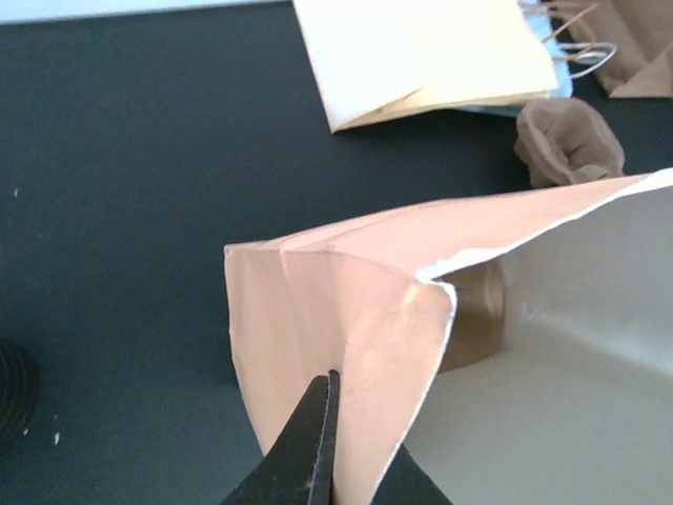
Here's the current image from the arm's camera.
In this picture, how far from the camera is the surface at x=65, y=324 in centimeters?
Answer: 31.1
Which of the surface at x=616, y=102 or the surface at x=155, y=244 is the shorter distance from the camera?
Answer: surface at x=155, y=244
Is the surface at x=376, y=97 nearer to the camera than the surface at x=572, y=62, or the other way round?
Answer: surface at x=376, y=97
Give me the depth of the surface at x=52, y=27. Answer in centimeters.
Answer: 42.4
